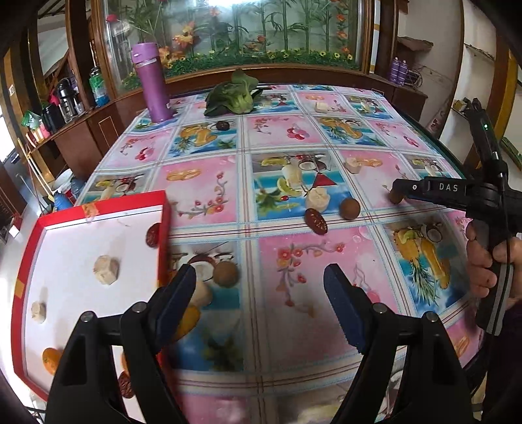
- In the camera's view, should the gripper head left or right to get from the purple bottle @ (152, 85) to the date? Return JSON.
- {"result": "right"}
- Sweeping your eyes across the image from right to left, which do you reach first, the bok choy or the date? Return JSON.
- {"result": "the date"}
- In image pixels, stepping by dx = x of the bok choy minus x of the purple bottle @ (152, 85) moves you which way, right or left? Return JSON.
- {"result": "right"}
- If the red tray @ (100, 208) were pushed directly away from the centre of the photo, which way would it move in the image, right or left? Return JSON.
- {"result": "left"}
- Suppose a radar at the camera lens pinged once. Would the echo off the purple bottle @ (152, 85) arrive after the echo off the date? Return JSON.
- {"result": "yes"}
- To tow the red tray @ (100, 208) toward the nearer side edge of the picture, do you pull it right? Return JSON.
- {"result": "no"}
